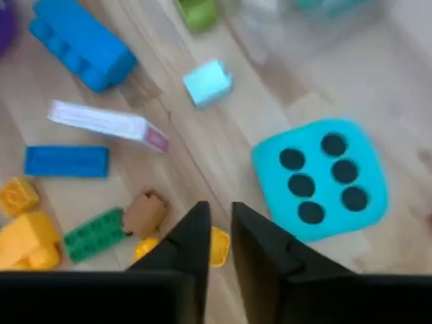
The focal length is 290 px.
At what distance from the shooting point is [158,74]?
0.315m

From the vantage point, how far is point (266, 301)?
69mm

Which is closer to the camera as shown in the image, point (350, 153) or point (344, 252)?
point (350, 153)

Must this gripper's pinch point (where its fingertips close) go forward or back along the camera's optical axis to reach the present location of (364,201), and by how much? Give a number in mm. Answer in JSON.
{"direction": "forward", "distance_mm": 88}

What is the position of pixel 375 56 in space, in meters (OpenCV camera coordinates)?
(0.149, -0.100, 0.287)

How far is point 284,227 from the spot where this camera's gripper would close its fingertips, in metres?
0.107

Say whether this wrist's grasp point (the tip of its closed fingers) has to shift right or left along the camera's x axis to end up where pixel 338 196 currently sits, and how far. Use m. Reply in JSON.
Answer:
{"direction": "right", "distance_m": 0.078}

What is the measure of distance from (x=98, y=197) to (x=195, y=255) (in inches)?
10.58

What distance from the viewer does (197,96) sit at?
0.947 feet

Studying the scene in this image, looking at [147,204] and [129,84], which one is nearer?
[147,204]

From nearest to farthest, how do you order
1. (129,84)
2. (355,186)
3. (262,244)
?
(262,244) → (355,186) → (129,84)

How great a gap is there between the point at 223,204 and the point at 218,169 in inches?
1.38

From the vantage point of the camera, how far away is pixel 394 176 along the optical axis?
0.271 m

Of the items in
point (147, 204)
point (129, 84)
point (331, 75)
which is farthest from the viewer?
point (129, 84)

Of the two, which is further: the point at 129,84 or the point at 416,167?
the point at 129,84

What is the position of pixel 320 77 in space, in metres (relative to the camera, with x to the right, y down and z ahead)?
(0.101, -0.082, 0.291)

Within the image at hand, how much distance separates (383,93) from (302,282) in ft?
0.915

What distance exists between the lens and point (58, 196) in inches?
12.26

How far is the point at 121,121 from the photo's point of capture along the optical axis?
0.794 ft

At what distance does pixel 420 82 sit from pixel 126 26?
304 mm

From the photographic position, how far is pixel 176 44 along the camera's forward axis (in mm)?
317

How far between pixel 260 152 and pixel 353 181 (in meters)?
0.063

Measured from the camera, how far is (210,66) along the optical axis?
0.956 ft

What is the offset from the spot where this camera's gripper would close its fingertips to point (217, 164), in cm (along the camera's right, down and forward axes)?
(-0.1, -1.6, 18.4)

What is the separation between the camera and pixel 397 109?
278mm

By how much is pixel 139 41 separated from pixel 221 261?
0.821ft

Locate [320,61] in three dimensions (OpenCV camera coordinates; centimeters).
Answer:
(10.2, -9.8, 29.3)
